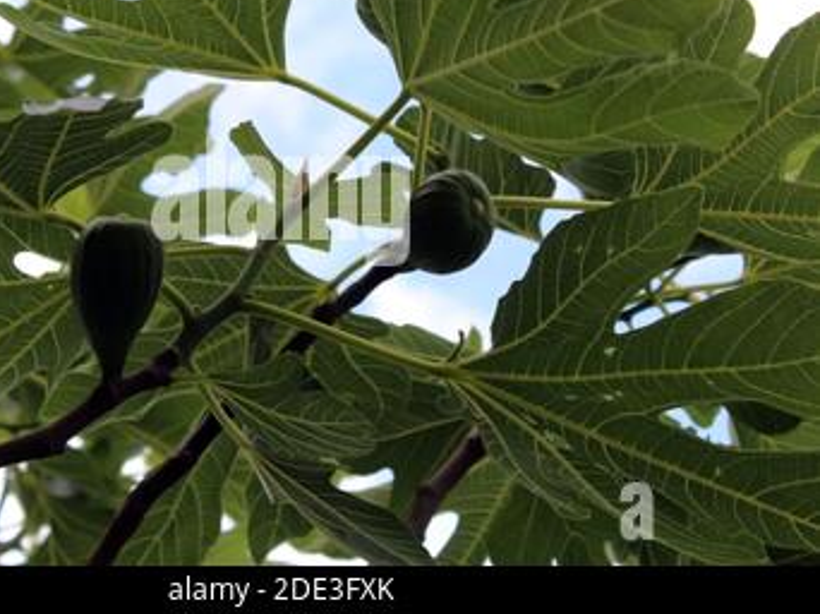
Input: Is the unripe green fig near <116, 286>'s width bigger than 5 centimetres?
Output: No
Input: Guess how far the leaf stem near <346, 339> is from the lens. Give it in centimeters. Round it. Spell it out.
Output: Eighty-two centimetres
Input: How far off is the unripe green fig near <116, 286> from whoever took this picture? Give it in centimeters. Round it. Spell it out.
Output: Seventy-eight centimetres
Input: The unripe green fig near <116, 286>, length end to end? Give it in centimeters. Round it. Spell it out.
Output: Five centimetres
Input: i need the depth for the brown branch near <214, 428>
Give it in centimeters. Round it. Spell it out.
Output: Eighty-eight centimetres
